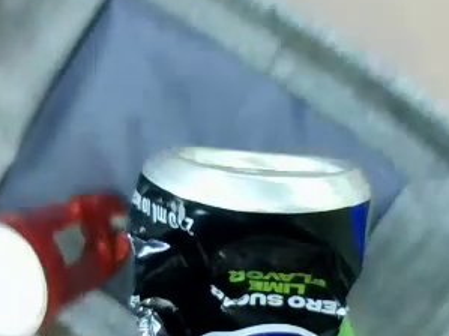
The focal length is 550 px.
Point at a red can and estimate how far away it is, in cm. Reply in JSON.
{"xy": [23, 264], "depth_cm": 20.4}
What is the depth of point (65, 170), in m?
0.289
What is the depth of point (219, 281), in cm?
11.2
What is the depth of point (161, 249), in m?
0.116
